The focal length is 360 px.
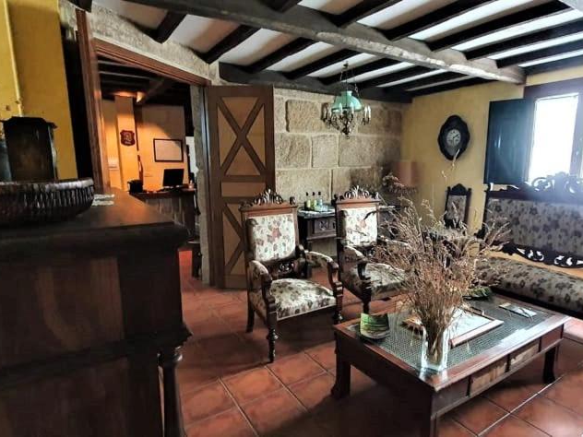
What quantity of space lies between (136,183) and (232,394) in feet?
15.4

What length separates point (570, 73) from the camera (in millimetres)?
3265

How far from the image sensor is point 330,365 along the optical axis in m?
2.32

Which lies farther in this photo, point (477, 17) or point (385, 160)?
point (385, 160)

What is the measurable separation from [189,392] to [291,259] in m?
1.20

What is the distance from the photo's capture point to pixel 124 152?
22.2 ft

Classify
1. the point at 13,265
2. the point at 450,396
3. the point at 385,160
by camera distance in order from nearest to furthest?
the point at 13,265, the point at 450,396, the point at 385,160

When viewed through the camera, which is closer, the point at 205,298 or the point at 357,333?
the point at 357,333

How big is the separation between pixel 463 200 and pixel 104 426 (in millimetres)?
4275

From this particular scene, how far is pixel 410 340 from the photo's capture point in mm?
1765

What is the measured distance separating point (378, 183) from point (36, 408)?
4.71 metres

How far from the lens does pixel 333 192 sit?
4715 millimetres

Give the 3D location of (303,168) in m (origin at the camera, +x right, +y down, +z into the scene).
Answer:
(0.18, -0.62, 4.43)

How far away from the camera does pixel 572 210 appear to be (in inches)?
107

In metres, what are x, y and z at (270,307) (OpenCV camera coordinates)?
(-0.12, 0.58, 2.33)

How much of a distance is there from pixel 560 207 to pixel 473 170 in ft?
4.95

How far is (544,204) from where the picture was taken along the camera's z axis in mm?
2902

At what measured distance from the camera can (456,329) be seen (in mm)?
1797

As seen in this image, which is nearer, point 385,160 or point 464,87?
point 464,87

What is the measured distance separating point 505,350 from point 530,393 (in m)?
0.57

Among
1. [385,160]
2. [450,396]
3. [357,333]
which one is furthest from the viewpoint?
[385,160]

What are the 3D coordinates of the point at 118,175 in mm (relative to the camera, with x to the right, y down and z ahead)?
(-2996, -754, 6679)

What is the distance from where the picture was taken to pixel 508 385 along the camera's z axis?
1.98 m
